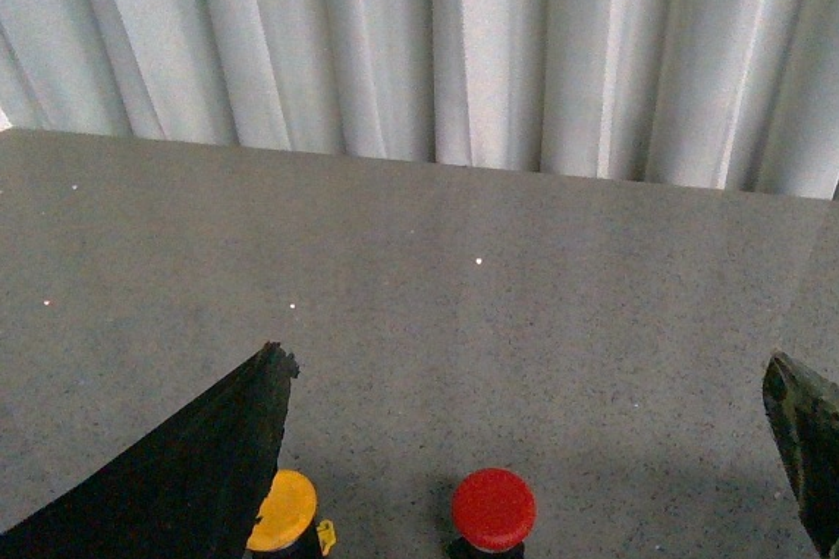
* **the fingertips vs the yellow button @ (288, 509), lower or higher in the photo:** higher
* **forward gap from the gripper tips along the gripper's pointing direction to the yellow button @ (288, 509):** 0.089 meters
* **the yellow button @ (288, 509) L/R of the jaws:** left
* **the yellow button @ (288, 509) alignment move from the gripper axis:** 0.090 meters left / 0.164 meters down
